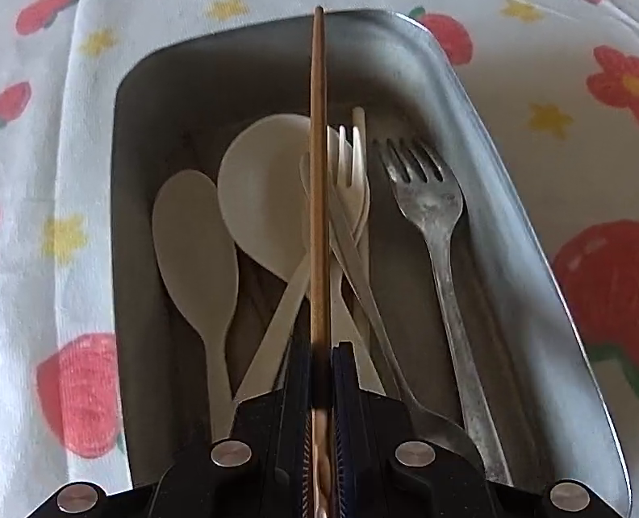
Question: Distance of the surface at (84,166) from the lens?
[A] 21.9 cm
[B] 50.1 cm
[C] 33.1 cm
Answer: A

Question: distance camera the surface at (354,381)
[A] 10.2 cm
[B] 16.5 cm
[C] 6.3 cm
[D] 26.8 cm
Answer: A

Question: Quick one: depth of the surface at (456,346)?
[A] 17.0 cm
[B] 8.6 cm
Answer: A

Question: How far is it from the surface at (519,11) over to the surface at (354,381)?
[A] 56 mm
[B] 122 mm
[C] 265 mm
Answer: C

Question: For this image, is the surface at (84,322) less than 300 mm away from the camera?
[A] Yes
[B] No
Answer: A

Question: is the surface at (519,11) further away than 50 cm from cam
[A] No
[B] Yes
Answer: A

